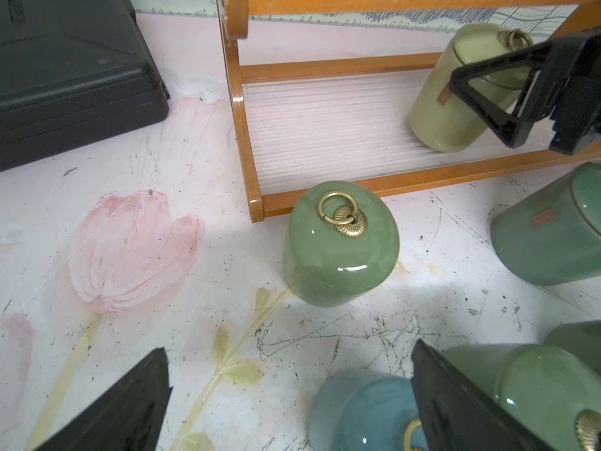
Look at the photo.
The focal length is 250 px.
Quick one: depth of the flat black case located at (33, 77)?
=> 20.1 centimetres
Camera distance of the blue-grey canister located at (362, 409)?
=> 12.7 centimetres
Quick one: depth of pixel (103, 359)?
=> 18.7 centimetres
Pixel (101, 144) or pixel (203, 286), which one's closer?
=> pixel (203, 286)
